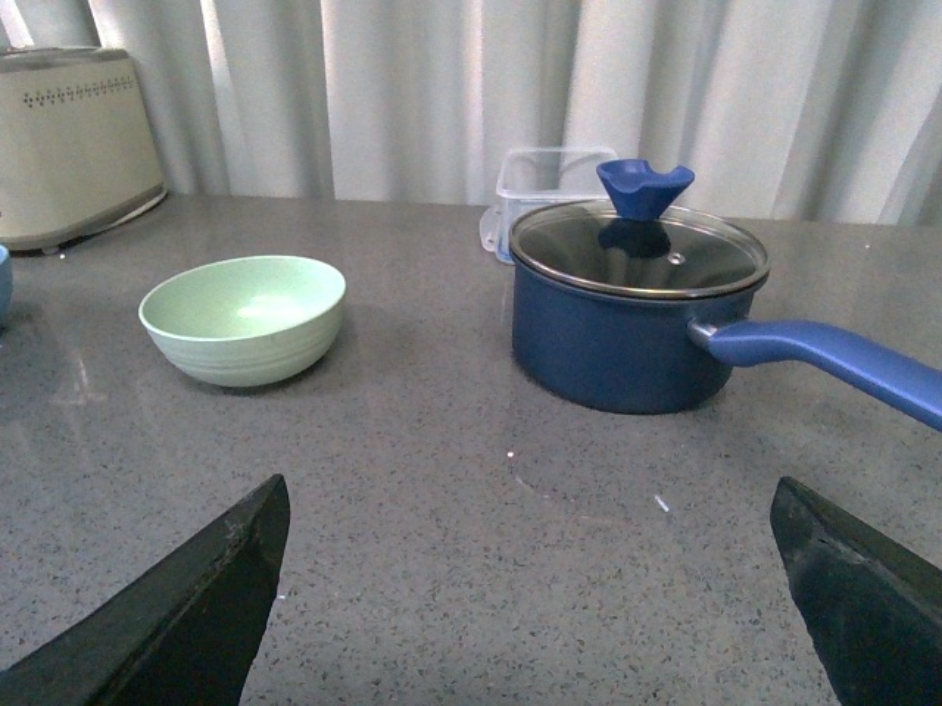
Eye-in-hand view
Ignoring sideways offset, the green bowl at 243,322 is ahead of the fingertips along the gripper's pointing direction by 338 mm.
Relative to the end effector, the green bowl at 243,322 falls on the left.
